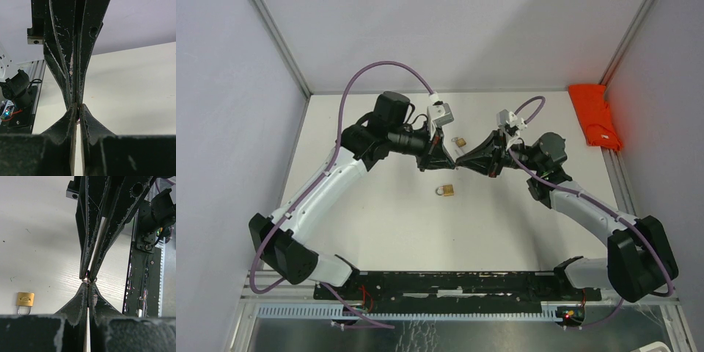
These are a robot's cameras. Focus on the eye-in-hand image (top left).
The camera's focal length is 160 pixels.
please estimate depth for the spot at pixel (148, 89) about 56.2 cm
